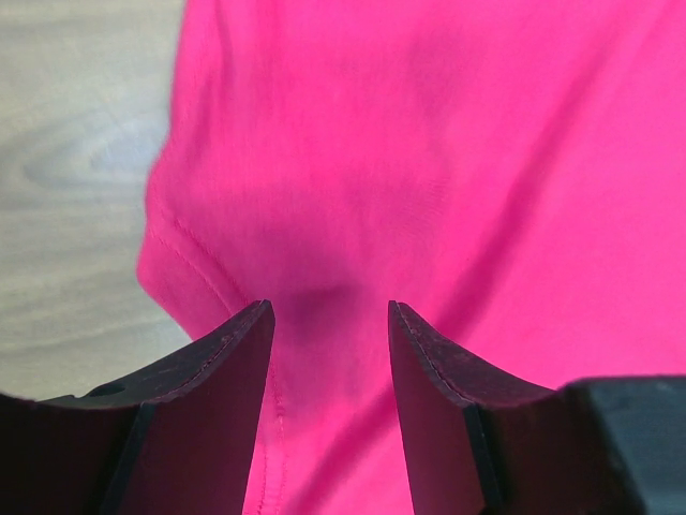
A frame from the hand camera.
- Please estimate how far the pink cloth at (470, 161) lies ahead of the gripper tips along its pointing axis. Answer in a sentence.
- I'd say 0.050 m.
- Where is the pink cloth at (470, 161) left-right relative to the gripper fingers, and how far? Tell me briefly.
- Close to 0.054 m right.
